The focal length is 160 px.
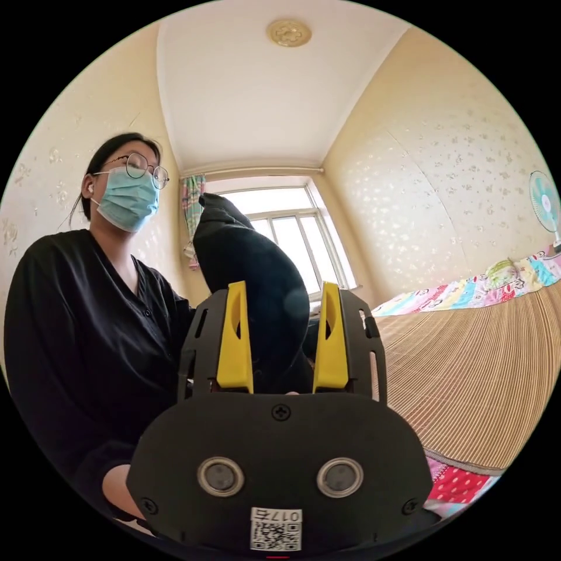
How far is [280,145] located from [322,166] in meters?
0.947

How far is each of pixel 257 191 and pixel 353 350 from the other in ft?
9.866

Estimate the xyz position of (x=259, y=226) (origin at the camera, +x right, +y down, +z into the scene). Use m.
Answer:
(-0.329, -0.897, 2.373)

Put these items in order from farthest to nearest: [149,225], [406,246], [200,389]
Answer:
1. [406,246]
2. [149,225]
3. [200,389]

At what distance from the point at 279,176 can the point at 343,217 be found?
1.280 meters

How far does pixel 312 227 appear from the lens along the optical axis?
8.466 feet

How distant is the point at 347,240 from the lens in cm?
235.5

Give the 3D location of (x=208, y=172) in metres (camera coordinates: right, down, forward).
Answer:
(-1.137, -1.789, 2.067)

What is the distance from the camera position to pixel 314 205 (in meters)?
2.656

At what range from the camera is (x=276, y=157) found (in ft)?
7.494

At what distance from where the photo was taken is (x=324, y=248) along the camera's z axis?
98.78 inches

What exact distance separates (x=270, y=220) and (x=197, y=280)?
55.58 inches

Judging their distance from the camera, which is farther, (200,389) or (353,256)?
(353,256)

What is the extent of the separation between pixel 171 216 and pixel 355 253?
255.7cm

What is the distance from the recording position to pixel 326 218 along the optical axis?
251.2cm

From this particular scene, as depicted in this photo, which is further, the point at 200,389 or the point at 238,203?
the point at 238,203

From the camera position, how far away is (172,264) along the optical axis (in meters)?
1.476

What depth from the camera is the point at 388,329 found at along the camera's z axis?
2.848ft

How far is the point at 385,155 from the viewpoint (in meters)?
1.377

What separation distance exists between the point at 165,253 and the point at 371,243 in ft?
8.373

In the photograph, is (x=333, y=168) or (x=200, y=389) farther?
(x=333, y=168)

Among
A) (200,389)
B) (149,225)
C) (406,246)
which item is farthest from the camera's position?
(406,246)

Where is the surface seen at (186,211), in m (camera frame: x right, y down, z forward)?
(-1.241, -0.968, 1.814)
